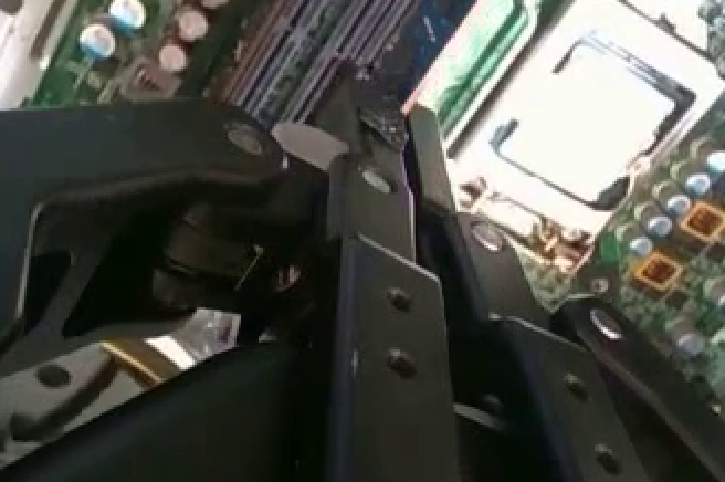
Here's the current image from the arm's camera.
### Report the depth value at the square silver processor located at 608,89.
209 mm

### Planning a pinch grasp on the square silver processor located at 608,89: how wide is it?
56 mm

